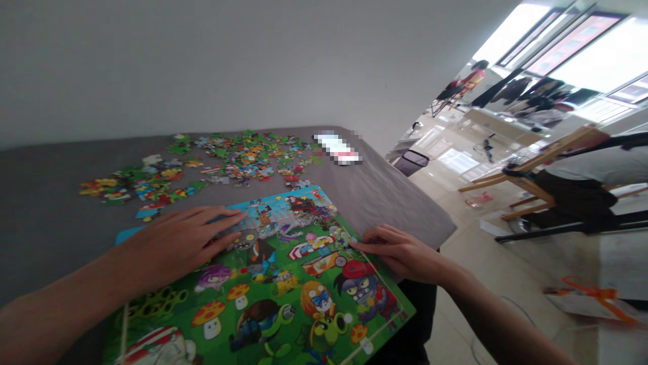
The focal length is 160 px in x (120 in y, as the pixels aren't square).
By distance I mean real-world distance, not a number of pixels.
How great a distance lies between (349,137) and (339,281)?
463mm

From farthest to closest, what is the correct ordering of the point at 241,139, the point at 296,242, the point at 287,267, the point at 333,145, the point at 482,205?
1. the point at 482,205
2. the point at 333,145
3. the point at 241,139
4. the point at 296,242
5. the point at 287,267

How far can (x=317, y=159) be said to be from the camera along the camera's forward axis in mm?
404

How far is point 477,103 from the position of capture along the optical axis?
3.422 m

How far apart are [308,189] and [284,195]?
5.3 centimetres

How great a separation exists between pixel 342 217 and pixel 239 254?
176 mm

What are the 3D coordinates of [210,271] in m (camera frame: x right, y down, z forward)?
(-0.148, 0.147, 0.203)

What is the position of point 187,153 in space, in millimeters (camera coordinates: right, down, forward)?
(-277, -77, 318)

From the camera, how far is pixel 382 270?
25.0cm

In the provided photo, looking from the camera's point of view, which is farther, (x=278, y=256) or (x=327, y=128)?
(x=327, y=128)

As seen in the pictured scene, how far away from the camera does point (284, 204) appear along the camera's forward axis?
29.6 cm

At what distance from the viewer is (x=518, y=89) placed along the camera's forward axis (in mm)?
2811

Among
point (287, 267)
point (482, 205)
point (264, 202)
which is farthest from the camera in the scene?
point (482, 205)

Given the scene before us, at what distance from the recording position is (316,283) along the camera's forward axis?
21.9cm

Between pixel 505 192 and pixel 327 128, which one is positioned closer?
pixel 327 128

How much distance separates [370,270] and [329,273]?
65 millimetres

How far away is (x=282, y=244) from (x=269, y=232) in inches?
1.30

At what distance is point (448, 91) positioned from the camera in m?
2.787

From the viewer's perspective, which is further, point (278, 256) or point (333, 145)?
point (333, 145)

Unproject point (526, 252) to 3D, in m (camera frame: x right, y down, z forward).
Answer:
(1.392, 0.650, 1.147)

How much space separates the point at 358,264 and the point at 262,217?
0.594 ft

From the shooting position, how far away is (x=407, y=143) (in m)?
1.365

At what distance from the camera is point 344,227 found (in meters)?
0.290
